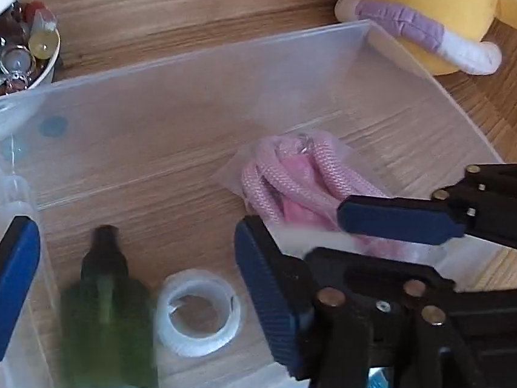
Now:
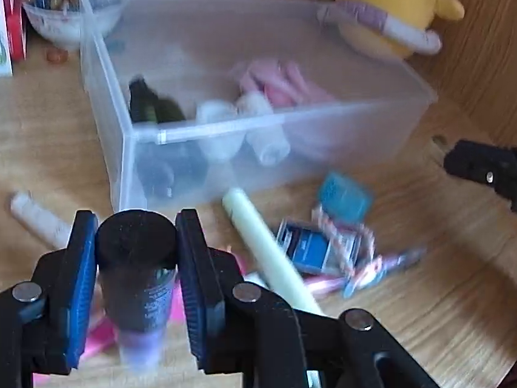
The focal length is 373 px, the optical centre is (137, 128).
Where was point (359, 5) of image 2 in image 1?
[404, 13]
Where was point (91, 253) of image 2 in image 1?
on the gripper
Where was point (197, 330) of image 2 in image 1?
on the gripper
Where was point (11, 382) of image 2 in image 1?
on the gripper
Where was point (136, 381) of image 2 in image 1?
out of view
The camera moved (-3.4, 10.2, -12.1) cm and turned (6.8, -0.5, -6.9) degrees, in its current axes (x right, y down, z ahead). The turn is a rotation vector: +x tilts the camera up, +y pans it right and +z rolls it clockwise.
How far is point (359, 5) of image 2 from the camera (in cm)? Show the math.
In image 1: (404, 13)
Lens distortion: too large to triangulate
Estimated depth ≈ 35.1 cm
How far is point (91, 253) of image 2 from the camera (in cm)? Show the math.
In image 1: it moves with the camera, so can't triangulate
Estimated depth ≈ 10.0 cm
